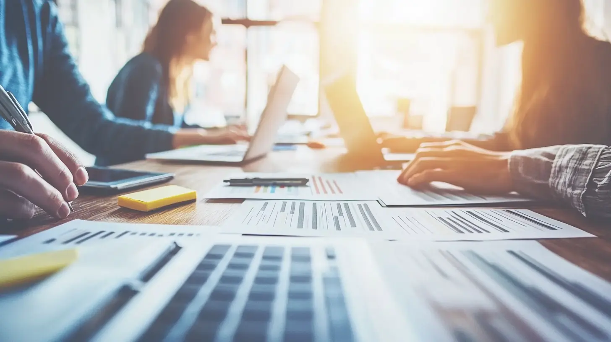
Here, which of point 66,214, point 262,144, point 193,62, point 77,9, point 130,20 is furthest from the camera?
point 130,20

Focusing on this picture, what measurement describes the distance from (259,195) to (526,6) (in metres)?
1.42

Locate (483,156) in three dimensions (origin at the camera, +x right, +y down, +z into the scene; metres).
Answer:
(0.34, -0.03, 0.66)

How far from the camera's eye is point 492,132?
5.09 ft

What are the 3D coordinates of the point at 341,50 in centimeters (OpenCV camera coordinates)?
(40, -134, 383)

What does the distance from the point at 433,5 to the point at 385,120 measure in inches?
62.3

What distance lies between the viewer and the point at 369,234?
372mm

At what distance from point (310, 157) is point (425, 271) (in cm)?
88

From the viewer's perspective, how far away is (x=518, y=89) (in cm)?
145

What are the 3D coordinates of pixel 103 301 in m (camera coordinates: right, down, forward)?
(-0.13, 0.09, 0.23)

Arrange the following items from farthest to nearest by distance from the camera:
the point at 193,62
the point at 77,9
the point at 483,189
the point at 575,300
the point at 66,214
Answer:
the point at 77,9 > the point at 193,62 > the point at 483,189 > the point at 66,214 > the point at 575,300

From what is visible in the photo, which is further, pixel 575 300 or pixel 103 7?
pixel 103 7

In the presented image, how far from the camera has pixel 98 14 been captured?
286 centimetres

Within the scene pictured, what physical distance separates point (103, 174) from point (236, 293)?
535mm

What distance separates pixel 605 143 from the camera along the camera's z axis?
1108 mm

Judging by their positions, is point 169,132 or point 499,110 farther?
point 499,110

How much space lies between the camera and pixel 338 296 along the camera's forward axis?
9.5 inches

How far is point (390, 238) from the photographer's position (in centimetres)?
36

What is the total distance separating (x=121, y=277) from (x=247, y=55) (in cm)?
371

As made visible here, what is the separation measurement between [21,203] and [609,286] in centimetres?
57

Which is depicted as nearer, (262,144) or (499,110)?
(262,144)

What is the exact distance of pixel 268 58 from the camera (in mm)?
3744

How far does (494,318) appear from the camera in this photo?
22 centimetres
